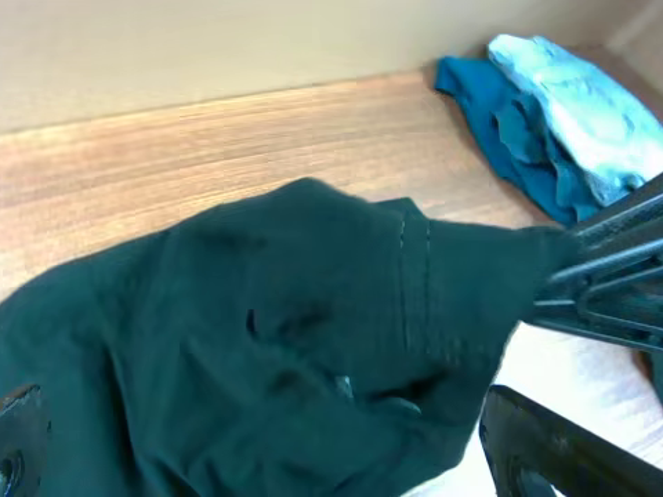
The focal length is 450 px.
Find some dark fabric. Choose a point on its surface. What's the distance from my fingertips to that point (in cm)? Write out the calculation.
Where the fingertips would meet: at (264, 408), depth ≈ 9.5 cm
Dark fabric: at (526, 156), depth ≈ 54.0 cm
Forward = object depth - fingertip depth = 54.0 - 9.5 = 44.5 cm
Right of the fingertips ≈ 31.4 cm
Down from the fingertips ≈ -14.7 cm
Straight-line distance = sqrt(forward^2 + right^2 + down^2) = sqrt(44.5^2 + 31.4^2 + (-14.7)^2) = 56.4 cm
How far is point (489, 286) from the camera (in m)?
0.124
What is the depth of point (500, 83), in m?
0.601
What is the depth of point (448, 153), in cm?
56.7
